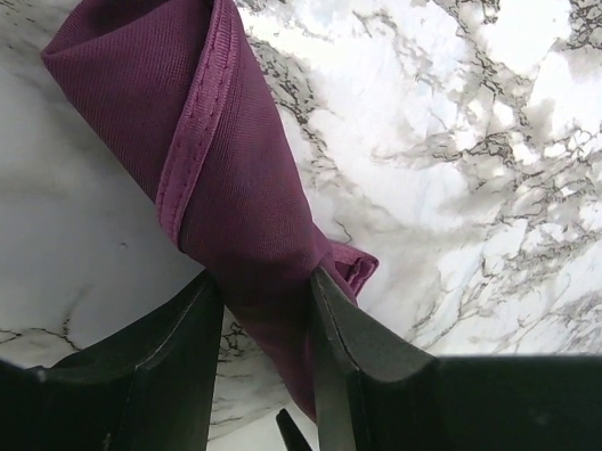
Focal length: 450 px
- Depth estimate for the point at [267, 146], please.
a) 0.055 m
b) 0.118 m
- b
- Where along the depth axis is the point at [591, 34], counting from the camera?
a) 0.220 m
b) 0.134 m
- a
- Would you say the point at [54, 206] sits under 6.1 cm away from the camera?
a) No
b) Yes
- a
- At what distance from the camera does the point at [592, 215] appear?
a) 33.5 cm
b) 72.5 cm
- a
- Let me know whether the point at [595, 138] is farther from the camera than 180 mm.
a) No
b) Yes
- b
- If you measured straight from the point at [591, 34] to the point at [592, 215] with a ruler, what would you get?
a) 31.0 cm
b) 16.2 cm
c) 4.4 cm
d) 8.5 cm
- b
